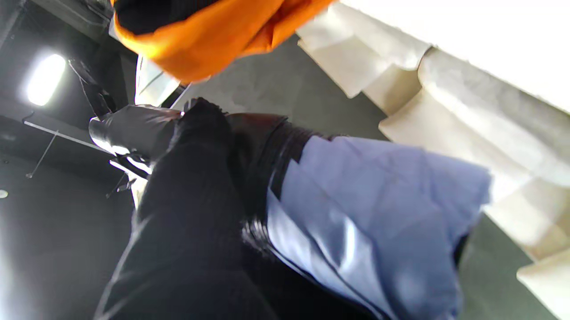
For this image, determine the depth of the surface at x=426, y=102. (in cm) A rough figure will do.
62
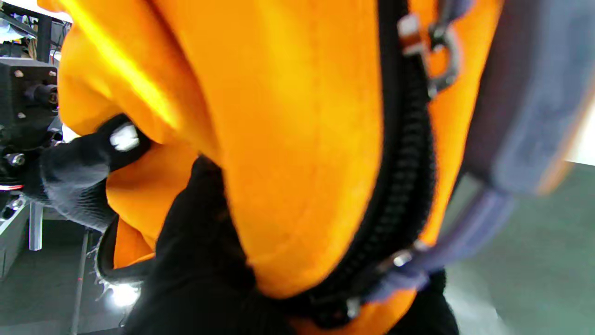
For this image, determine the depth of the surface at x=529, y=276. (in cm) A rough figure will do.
44
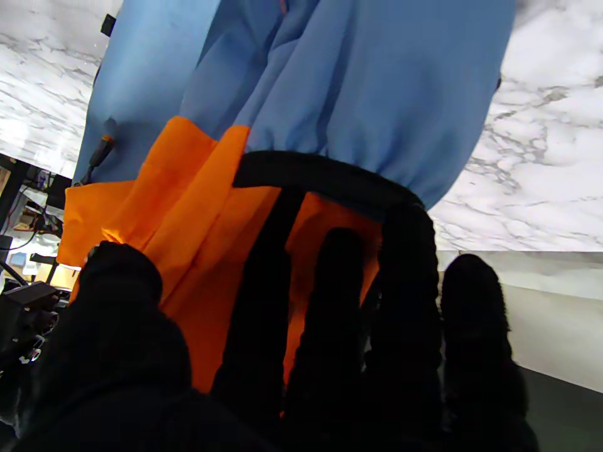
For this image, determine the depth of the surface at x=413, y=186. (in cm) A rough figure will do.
12
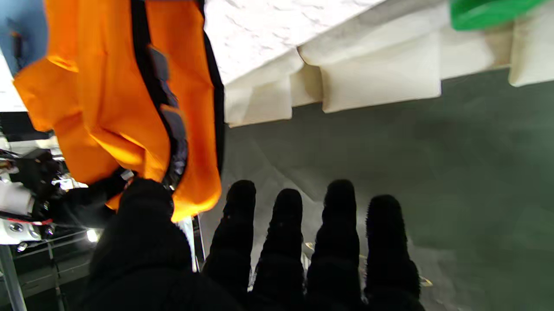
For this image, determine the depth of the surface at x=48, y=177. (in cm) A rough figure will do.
28
